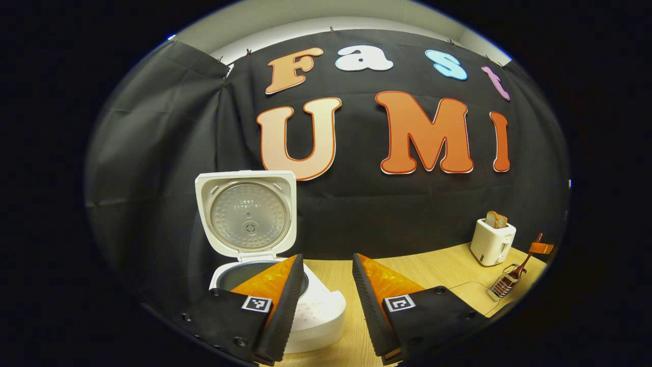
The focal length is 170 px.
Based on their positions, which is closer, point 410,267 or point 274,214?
point 274,214

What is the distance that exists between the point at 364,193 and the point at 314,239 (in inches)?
10.61

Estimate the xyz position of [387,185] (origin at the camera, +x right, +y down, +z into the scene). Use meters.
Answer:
(0.194, -0.003, 0.478)

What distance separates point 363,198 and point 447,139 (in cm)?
36.6

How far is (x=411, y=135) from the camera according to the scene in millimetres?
421

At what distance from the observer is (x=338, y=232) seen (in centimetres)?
54.9

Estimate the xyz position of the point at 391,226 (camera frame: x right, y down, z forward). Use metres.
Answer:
(0.235, 0.160, 0.525)

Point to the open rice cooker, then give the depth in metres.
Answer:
(264, 265), 0.359 metres

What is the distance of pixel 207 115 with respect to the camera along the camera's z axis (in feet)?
1.963

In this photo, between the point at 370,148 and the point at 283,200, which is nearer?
the point at 283,200

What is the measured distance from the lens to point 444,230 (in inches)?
19.09

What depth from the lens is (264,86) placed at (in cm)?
58.3

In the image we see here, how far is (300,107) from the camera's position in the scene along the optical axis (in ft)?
1.693

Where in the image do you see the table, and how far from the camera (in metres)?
(433,270), 0.406 metres

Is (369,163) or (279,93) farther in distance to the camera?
(279,93)

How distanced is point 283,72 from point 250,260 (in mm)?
835

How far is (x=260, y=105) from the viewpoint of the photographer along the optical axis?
58.9 centimetres

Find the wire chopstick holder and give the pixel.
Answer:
[504, 280]

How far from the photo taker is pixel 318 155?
502 millimetres

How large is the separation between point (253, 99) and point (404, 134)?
672 mm

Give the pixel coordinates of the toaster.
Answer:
(492,242)
